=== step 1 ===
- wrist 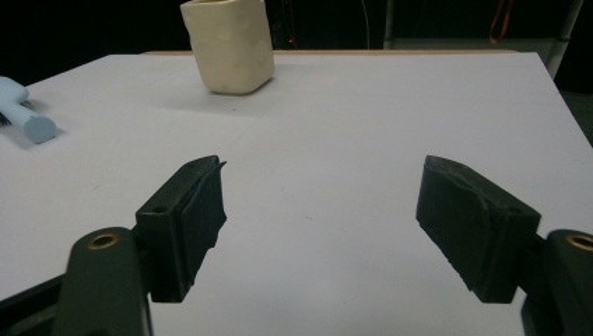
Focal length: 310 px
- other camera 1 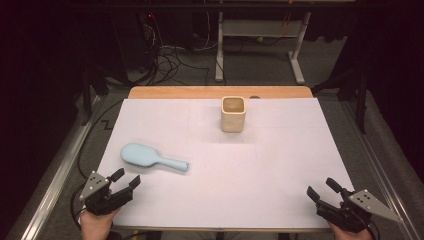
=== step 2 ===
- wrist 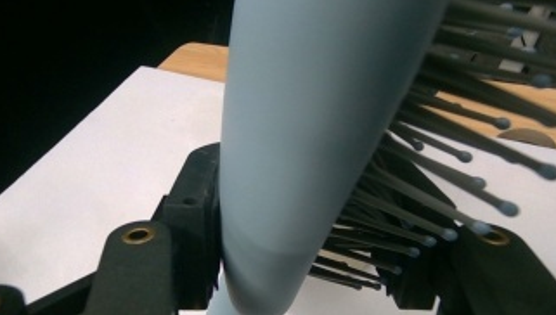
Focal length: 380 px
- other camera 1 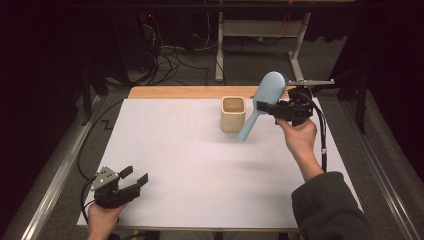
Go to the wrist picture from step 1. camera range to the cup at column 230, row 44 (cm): 34.3
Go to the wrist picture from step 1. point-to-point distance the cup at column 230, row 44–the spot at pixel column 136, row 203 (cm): 20.6
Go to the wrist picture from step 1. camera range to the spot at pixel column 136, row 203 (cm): 23.3
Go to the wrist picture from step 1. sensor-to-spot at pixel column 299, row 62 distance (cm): 47.9
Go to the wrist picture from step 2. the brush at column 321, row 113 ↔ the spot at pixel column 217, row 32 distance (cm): 158.1
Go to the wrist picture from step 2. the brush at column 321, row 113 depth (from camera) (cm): 5.1
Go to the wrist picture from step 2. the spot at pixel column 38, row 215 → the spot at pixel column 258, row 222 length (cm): 47.6
